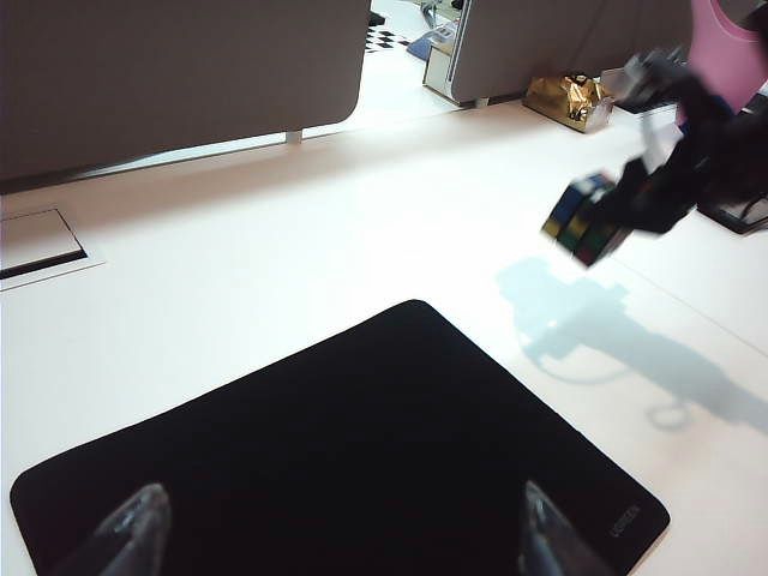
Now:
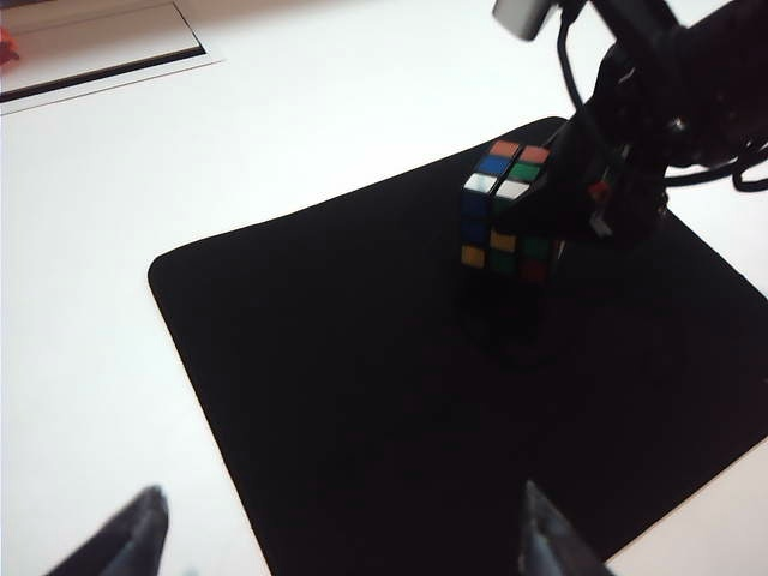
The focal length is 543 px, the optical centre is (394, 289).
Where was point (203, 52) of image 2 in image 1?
[85, 255]
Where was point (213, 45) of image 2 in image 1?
[95, 248]
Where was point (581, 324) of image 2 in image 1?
[448, 498]
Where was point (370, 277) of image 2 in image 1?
[247, 472]
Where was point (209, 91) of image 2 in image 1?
[89, 293]
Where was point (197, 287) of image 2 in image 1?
[63, 502]
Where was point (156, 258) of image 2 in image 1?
[20, 474]
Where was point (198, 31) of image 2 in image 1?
[81, 236]
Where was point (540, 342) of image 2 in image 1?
[413, 521]
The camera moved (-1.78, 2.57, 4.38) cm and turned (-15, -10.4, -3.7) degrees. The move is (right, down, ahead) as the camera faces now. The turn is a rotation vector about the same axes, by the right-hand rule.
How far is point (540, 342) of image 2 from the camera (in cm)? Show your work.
In image 1: (413, 521)
Lens distortion: small
Without the rotation = (413, 521) rotated by (15, 10.4, 3.7) degrees = (499, 373)
Shift in x = 499 − 540 = -41 px
Pixels from centre = 499 − 394 = 105 px
Depth = (focal length × move right − pixels from centre × move ahead) ÷ shift = (543 × (-1.78) − 105 × 4.38) ÷ (-41) = (-966.54 − 459.9) ÷ (-41) = -1426.44 ÷ (-41) = 34.8 cm
